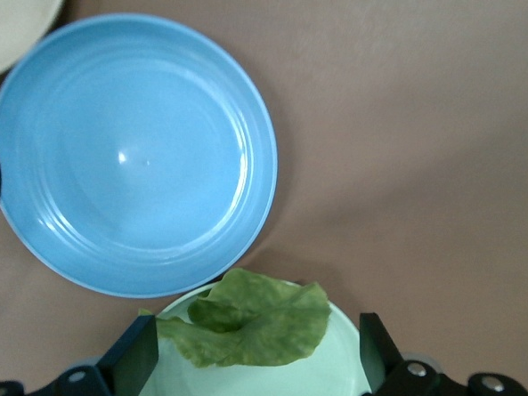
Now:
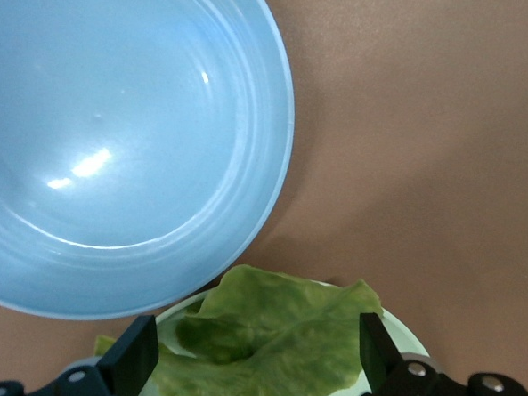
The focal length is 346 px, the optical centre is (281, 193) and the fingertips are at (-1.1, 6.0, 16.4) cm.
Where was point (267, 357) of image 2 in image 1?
[250, 331]
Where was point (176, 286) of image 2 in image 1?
[192, 279]
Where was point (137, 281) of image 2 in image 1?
[165, 274]
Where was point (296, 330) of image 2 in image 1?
[272, 314]
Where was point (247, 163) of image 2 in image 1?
[245, 198]
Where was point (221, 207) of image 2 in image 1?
[225, 227]
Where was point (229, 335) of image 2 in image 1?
[225, 314]
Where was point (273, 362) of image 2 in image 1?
[254, 335]
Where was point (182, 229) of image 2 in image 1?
[198, 240]
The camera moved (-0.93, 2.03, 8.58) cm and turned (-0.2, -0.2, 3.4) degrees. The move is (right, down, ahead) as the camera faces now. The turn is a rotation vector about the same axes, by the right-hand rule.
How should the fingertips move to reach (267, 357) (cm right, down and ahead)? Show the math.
In image 1: (250, 331)
Lens distortion: small
Without the rotation = (250, 331) rotated by (0.2, 0.2, -3.4) degrees = (259, 331)
Shift in y = 331 - 357 = -26 px
Pixels from centre = 331 - 193 = 138 px
Depth = (focal length * move down - pixels from centre * move ahead) / shift = (346 * 2.03 - 138 * 8.58) / (-26) = (702.38 - 1184.04) / (-26) = -481.66 / (-26) = 18.5 cm
Right of the camera = (x - centre x) * depth / focal length = (267 - 281) * 18.5 / 346 = -0.7 cm
Down from the camera = (y - centre y) * depth / focal length = (357 - 193) * 18.5 / 346 = 8.8 cm
Offset = (right, down, depth) - fingertips = (-0.7, 8.8, 18.5) - (-1.1, 6.0, 16.4) = (0.4, 2.8, 2.1) cm
Between the fingers? no
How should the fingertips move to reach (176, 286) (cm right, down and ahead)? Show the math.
In image 1: (192, 279)
Lens distortion: small
Without the rotation = (192, 279) rotated by (0.2, 0.2, -3.4) degrees = (199, 283)
Shift in x = 199 - 176 = 23 px
Pixels from centre = 199 - 281 = -82 px
Depth = (focal length * move right - pixels from centre * move ahead) / shift = (346 * (-0.93) - (-82) * 8.58) / 23 = (-321.78 - (-703.56)) / 23 = 381.78 / 23 = 16.6 cm
Right of the camera = (x - centre x) * depth / focal length = (176 - 281) * 16.6 / 346 = -5.0 cm
Down from the camera = (y - centre y) * depth / focal length = (286 - 193) * 16.6 / 346 = 4.5 cm
Offset = (right, down, depth) - fingertips = (-5.0, 4.5, 16.6) - (-1.1, 6.0, 16.4) = (-3.9, -1.5, 0.2) cm
Between the fingers? maybe
